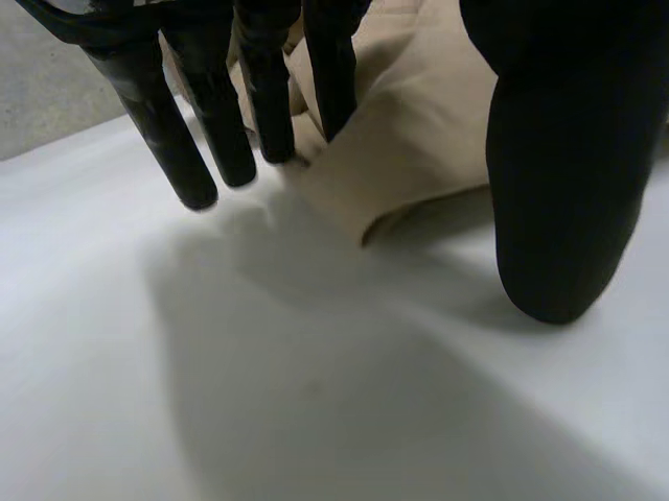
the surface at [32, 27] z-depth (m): 0.487
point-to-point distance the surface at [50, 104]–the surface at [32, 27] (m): 0.087
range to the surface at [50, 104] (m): 0.521
